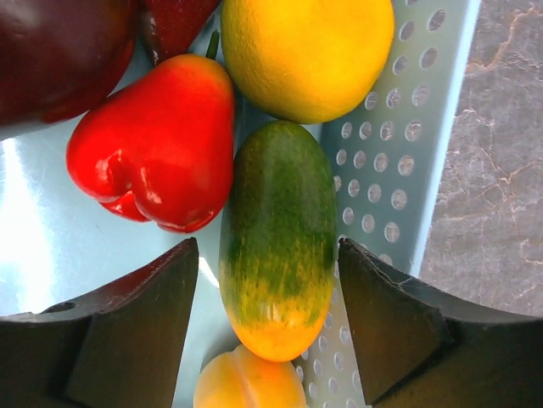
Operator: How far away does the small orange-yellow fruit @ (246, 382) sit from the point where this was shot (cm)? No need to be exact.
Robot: approximately 17 cm
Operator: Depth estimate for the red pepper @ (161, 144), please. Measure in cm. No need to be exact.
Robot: approximately 12 cm
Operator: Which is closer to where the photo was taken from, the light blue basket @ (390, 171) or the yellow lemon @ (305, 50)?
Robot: the yellow lemon
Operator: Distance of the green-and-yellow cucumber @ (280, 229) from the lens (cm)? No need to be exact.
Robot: approximately 14 cm
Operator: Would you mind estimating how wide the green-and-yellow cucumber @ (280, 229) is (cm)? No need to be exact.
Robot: approximately 5 cm
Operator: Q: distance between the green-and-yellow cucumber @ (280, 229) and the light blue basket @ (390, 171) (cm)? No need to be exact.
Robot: approximately 6 cm
